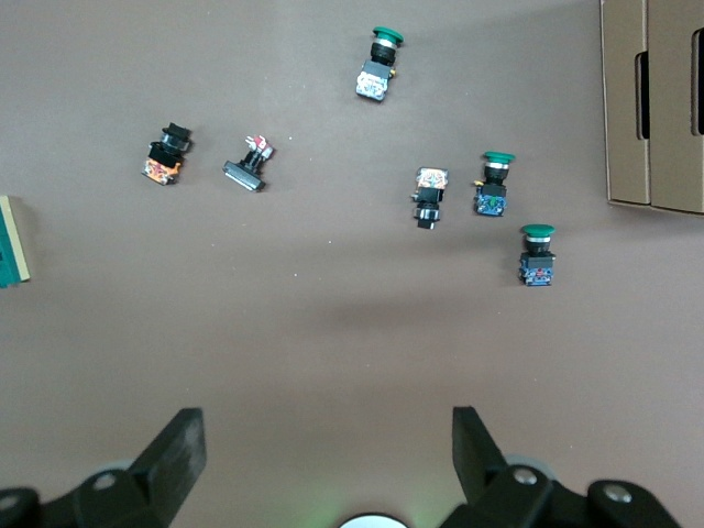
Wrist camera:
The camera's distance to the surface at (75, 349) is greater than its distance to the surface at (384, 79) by 13 cm.
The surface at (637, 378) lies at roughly 61 cm from the camera.
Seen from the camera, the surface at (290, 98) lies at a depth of 54 cm.
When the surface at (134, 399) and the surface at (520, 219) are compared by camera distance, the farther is the surface at (134, 399).
